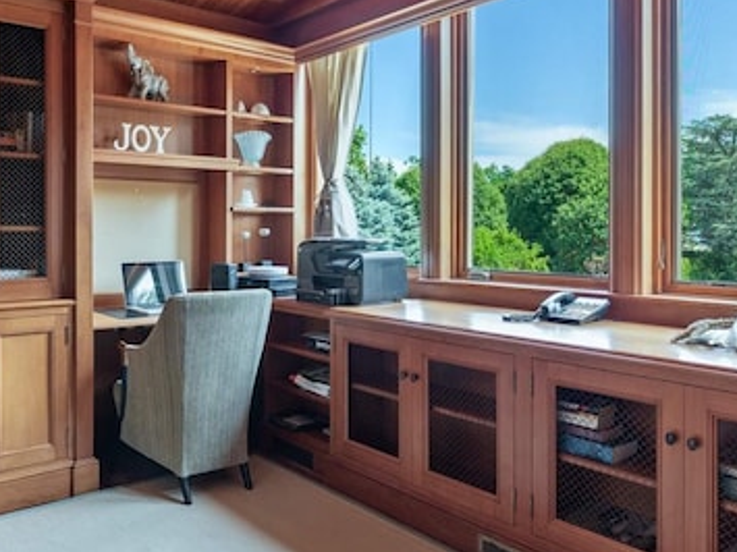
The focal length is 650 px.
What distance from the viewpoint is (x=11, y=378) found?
9.25 ft

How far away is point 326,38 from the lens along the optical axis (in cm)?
384

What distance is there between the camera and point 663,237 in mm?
2815

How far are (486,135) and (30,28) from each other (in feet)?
7.70

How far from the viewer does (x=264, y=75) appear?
4.22 meters

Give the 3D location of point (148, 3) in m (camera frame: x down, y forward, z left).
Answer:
(-1.62, 3.61, 1.31)

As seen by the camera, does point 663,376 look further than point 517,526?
No

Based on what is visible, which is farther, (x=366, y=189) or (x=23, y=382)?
(x=366, y=189)

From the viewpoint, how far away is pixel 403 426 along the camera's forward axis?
2.89 metres

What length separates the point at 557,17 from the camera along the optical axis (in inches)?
124

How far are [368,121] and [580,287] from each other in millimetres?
1710

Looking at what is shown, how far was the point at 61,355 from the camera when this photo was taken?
2959 mm

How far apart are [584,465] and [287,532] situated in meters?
1.25

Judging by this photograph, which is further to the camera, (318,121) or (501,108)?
(318,121)

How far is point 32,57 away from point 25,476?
6.47ft

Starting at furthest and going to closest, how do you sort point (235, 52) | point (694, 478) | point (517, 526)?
point (235, 52)
point (517, 526)
point (694, 478)

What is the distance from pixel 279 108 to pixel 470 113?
1.36 meters

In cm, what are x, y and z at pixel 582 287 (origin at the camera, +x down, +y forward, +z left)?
(4, 307, -94)

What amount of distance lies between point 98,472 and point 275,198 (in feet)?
6.61

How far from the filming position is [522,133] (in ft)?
10.9

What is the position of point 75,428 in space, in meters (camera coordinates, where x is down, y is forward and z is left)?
(0.74, 3.03, 1.42)

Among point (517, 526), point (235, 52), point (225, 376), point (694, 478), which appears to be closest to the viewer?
point (694, 478)

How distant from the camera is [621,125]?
2.83m
